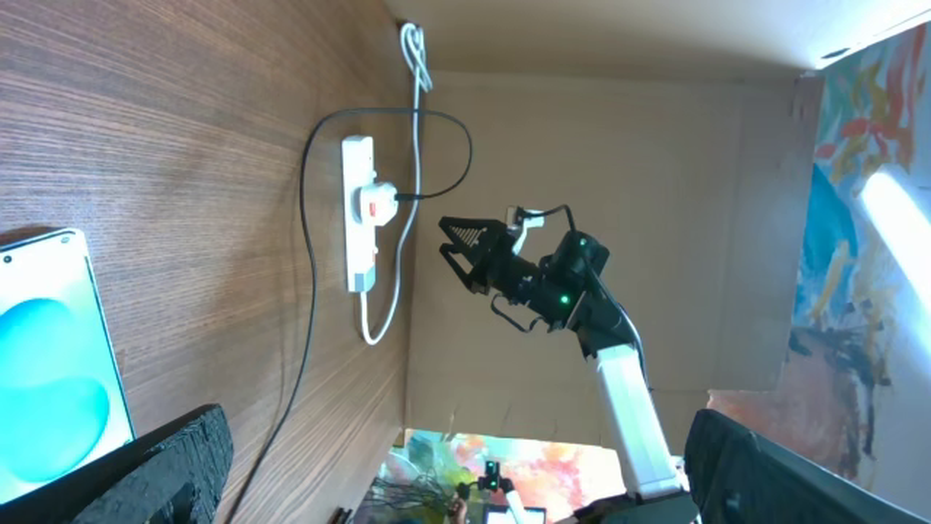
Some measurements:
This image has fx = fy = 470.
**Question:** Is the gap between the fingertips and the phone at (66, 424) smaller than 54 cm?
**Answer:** yes

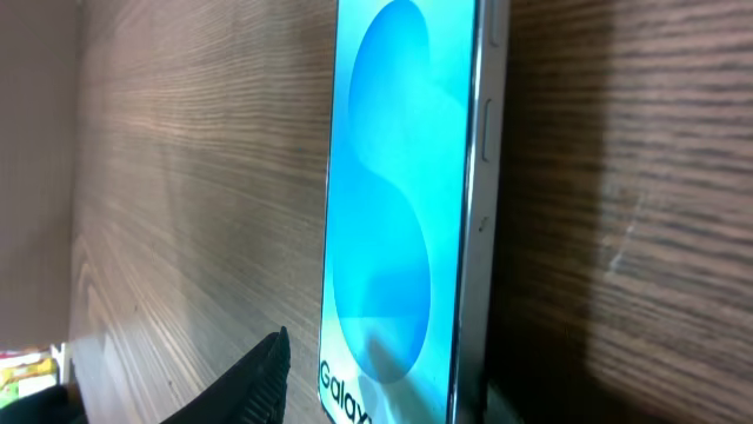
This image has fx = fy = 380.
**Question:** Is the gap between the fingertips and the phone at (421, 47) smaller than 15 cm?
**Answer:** yes

